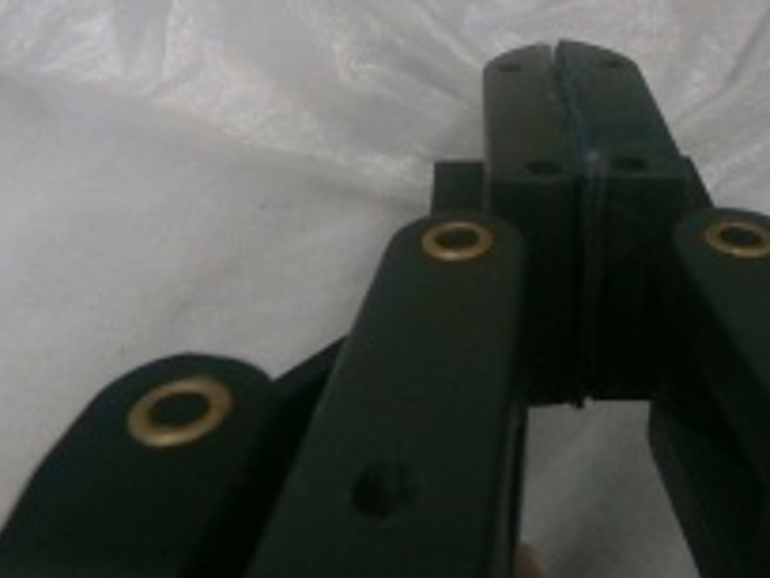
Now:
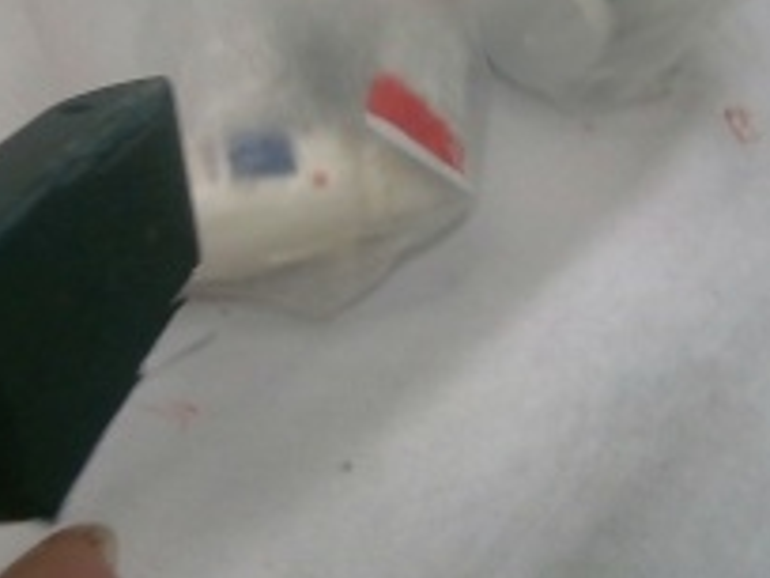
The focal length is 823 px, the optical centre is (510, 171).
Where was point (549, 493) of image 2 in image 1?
hidden
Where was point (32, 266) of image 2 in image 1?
on the gripper
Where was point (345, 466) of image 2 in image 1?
hidden
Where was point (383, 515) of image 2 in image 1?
hidden
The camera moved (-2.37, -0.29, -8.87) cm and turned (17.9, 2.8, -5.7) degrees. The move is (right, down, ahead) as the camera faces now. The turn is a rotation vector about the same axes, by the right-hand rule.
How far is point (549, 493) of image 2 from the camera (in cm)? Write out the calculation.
Same point in image 1: hidden, so can't triangulate
Estimated depth ~ 16.3 cm
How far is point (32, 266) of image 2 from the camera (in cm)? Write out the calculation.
Same point in image 1: it moves with the camera, so can't triangulate
Estimated depth ~ 6.5 cm
